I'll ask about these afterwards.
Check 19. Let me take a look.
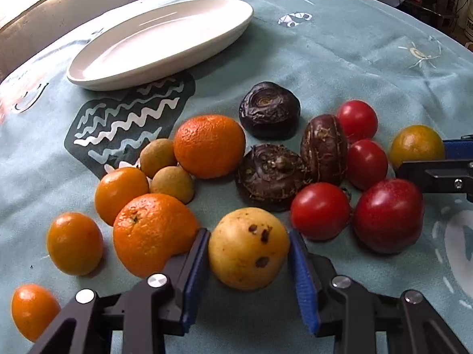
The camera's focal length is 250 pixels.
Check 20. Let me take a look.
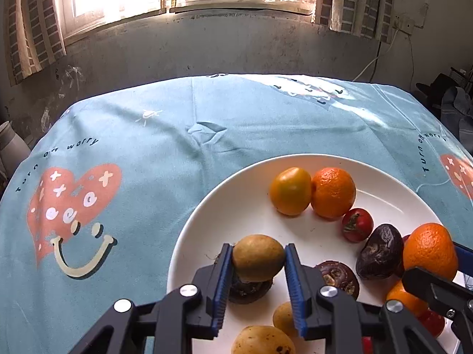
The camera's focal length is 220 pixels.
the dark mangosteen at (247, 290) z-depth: 14 centimeters
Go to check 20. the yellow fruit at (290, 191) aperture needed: 4 centimeters
